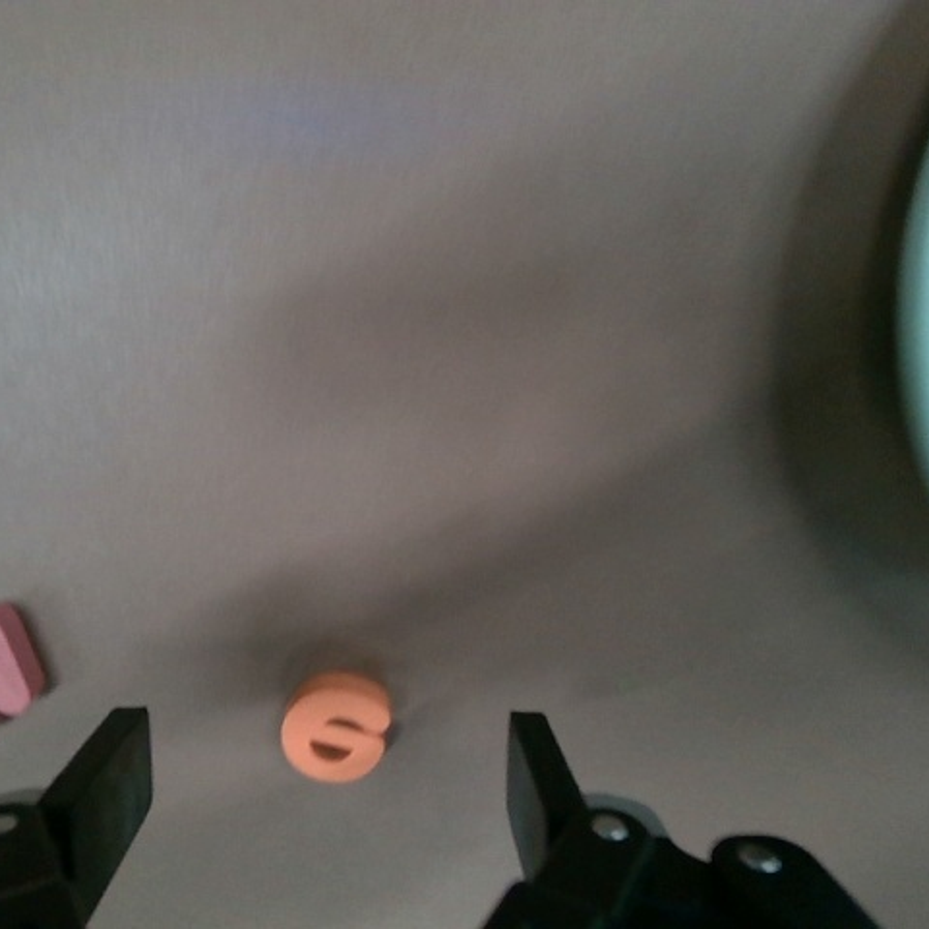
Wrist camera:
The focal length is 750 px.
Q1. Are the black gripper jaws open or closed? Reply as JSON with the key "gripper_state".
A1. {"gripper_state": "open"}

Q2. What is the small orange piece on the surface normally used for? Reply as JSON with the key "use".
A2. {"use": "spelling words or learning the alphabet"}

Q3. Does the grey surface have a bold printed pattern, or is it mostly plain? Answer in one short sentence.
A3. The grey surface is mostly plain, with soft shadows falling across it.

